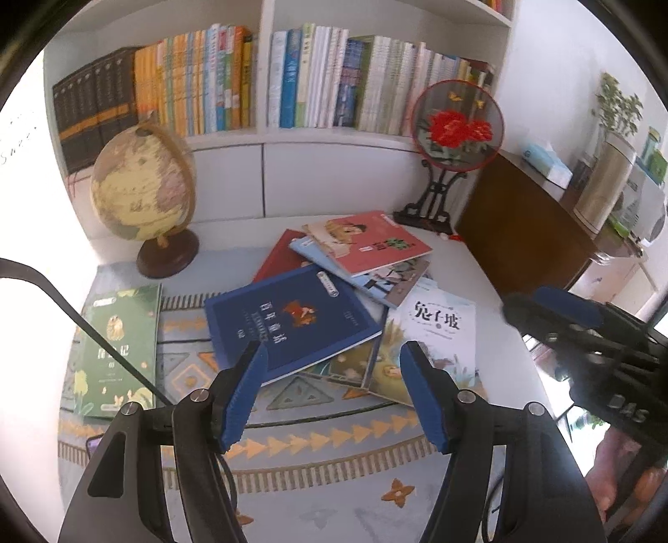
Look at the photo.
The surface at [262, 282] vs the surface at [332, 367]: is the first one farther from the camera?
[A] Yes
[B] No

A

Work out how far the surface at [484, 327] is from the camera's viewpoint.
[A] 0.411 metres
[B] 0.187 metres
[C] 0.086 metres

A

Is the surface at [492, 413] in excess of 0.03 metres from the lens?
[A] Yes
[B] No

A

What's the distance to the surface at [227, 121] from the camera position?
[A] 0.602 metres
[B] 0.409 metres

B

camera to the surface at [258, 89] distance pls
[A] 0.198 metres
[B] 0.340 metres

B

